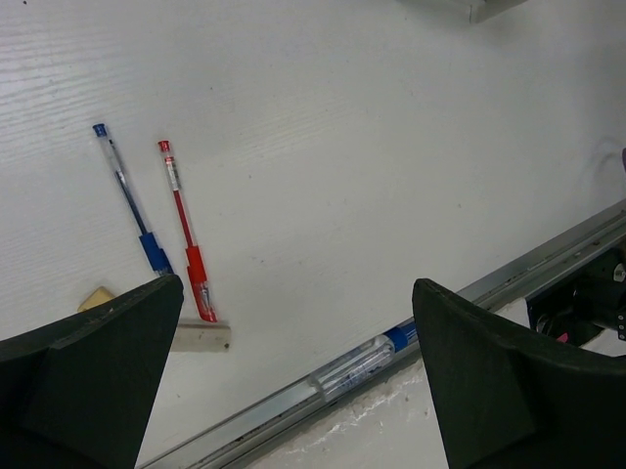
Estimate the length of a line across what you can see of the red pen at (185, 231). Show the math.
True size: about 14.4 cm
Edge pixels: (162, 141), (209, 320)
Size in the image = sqrt((209 - 162)^2 + (320 - 141)^2) = 185 px
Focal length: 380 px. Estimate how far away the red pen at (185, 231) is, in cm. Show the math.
Distance = focal length * true size / size in the image = 380 * 14.4 / 185 = 29.6 cm
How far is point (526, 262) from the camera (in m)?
0.469
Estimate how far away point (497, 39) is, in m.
0.404
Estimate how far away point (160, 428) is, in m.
0.312
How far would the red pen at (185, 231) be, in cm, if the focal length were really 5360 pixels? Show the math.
Distance = focal length * true size / size in the image = 5360 * 14.4 / 185 = 417.2 cm
